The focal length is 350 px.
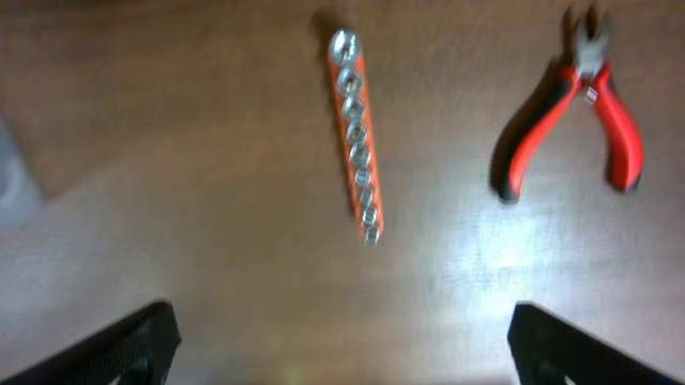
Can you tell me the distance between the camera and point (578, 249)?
0.237 meters

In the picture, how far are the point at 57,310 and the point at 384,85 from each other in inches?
11.59

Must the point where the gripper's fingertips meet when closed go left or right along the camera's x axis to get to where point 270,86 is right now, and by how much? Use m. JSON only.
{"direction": "left", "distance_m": 0.040}

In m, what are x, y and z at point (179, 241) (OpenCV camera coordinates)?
(-0.111, 0.035, 0.240)

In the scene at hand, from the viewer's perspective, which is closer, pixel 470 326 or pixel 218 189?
pixel 218 189

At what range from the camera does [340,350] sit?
0.896 feet

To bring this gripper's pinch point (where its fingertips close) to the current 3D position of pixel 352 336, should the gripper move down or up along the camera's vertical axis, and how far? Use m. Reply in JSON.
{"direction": "down", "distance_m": 0.077}

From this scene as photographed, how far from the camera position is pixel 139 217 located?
23.4 cm

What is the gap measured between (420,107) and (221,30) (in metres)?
0.121

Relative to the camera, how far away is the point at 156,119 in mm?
210

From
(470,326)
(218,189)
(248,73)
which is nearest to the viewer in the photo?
(248,73)

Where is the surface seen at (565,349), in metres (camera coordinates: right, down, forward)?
(0.047, 0.033, 0.071)

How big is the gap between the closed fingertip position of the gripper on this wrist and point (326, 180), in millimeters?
134

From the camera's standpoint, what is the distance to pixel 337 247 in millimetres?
240

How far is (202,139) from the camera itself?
214 millimetres

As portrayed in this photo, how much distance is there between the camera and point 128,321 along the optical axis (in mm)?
78

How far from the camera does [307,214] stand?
231mm

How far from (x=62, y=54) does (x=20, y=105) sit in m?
0.045

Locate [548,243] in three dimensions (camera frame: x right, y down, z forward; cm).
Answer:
(14.3, 3.5, 23.5)

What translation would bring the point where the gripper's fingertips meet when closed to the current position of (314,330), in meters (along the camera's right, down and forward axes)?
(-0.019, 0.073, 0.172)

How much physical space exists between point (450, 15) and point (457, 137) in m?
0.068

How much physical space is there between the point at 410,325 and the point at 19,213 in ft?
0.941

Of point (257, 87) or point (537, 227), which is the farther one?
point (537, 227)

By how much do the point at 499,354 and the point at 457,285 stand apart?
3.07 inches

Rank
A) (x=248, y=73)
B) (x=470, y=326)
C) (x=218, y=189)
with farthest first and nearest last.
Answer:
(x=470, y=326) > (x=218, y=189) > (x=248, y=73)

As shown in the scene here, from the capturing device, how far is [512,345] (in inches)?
3.69

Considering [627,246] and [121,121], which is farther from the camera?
[627,246]
